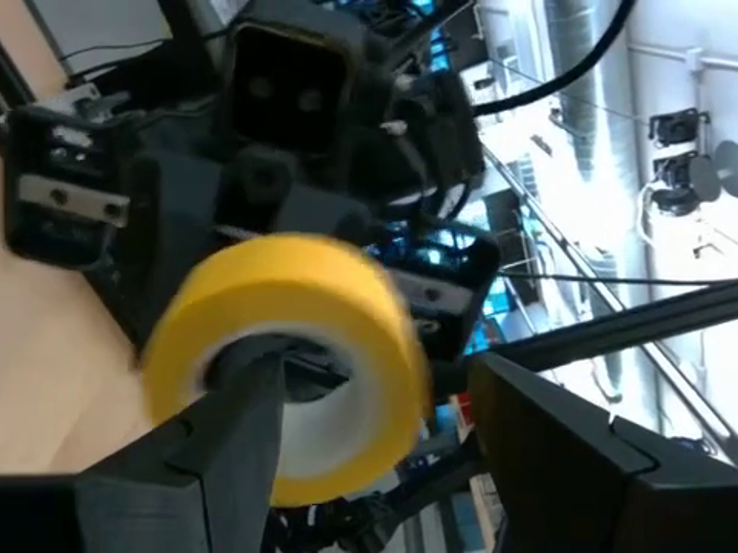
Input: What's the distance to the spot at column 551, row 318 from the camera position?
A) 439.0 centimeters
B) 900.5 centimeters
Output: A
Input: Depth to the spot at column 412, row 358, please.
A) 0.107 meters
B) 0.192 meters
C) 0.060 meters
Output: A
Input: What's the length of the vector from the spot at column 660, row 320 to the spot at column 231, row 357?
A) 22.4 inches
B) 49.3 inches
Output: A
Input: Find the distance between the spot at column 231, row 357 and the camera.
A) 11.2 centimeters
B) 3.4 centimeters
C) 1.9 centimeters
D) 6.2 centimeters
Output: A
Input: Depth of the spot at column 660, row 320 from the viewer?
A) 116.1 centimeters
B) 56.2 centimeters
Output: B
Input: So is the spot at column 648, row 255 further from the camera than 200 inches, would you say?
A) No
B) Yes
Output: A
